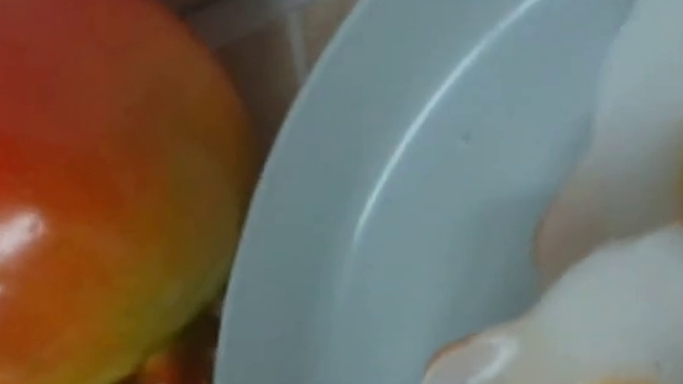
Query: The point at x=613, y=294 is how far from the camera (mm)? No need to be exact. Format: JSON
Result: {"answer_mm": 131}
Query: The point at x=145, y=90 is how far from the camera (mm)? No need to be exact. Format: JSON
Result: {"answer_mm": 176}
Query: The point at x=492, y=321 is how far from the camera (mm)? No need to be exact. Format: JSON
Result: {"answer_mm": 168}
